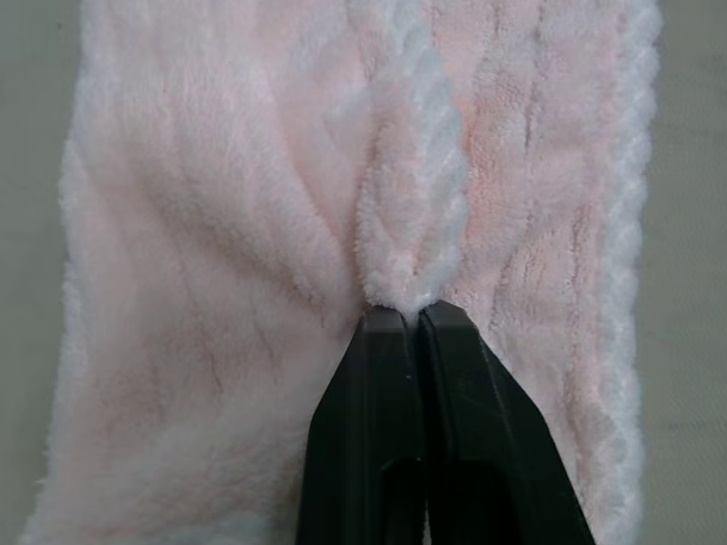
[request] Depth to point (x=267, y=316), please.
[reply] ~9.8 cm
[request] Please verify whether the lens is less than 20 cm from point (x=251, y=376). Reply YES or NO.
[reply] YES
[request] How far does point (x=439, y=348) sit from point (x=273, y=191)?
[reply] ~4.8 cm
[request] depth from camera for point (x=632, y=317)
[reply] ~8.8 cm
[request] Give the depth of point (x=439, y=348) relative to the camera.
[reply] ~7.2 cm
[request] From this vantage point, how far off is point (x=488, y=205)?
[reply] ~9.8 cm
